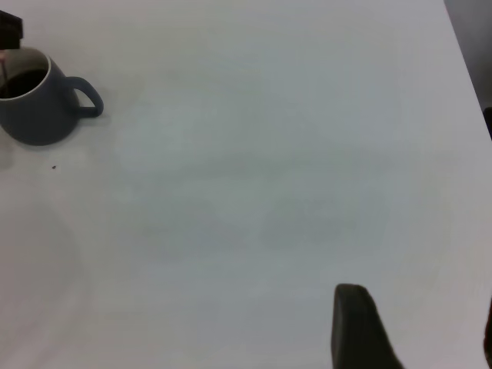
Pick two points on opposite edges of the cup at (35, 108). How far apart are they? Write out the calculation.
Actual size ≈ 10.2 cm
Edges: (16, 139), (61, 70)
Size in the image = √((61 - 16)² + (139 - 70)²) = 82 px
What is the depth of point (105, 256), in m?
0.502
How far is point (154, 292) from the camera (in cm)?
48.1
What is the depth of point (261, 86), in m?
0.615
